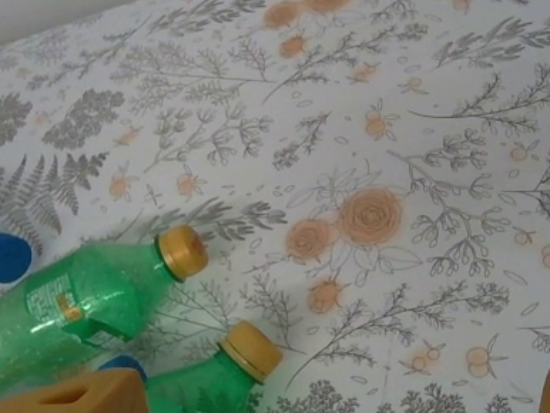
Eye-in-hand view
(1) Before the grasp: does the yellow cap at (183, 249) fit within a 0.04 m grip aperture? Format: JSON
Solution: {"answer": true}
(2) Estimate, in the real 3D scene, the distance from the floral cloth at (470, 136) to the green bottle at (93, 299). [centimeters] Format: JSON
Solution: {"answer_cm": 24}
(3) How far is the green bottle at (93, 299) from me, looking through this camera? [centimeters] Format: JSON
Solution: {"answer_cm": 31}
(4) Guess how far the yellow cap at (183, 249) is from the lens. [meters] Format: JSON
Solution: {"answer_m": 0.32}
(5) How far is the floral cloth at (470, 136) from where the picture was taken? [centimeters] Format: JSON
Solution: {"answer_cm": 35}
